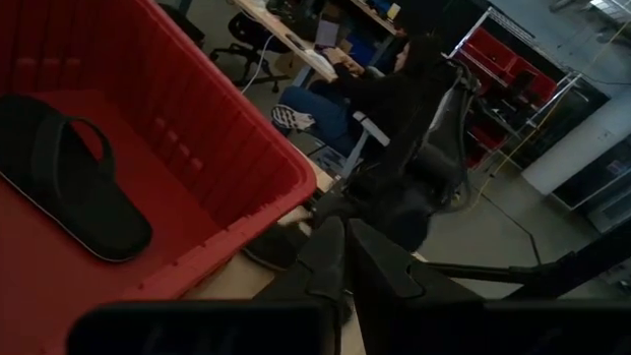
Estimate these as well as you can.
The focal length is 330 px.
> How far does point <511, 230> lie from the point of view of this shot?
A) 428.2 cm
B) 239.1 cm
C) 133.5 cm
A
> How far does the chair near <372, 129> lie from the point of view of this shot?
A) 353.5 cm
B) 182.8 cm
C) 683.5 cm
B
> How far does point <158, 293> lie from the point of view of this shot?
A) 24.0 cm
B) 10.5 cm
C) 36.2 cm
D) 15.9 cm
A
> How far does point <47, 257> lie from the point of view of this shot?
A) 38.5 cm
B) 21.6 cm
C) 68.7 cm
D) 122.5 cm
A
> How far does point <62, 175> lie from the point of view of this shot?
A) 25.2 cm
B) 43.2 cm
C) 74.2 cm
B
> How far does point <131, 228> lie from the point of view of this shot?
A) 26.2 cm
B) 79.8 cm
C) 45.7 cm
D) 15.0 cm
C
